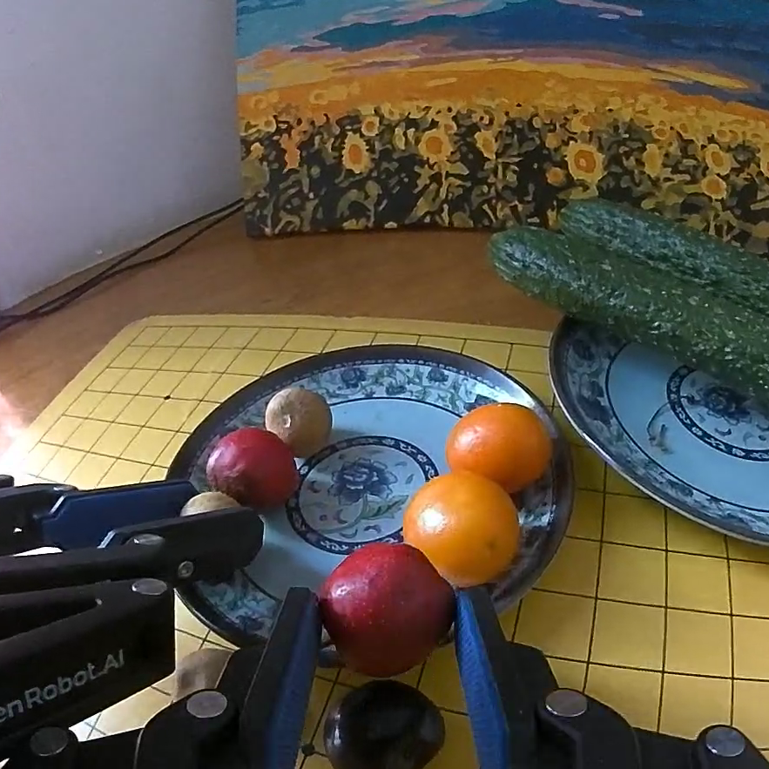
more distant: the small red fruit near (387, 609) or the cucumber near (638, 302) = the cucumber
the small red fruit near (387, 609) grasp width = 2.8cm
estimated depth of the dark fruit near (381, 731) = 11.3cm
